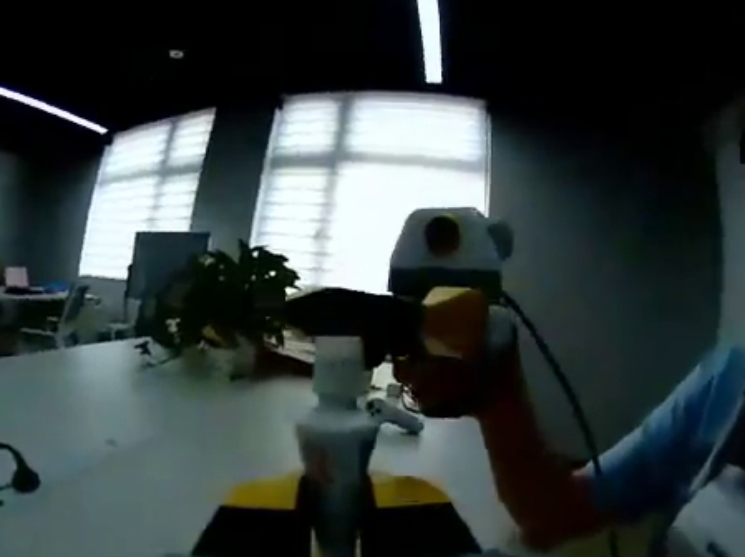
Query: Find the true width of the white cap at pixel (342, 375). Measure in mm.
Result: 15 millimeters.
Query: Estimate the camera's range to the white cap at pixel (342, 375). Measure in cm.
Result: 10.3 centimeters.
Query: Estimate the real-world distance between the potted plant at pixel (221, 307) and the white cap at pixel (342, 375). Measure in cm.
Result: 82.3 centimeters.
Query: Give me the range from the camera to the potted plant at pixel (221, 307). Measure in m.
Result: 0.879 meters.
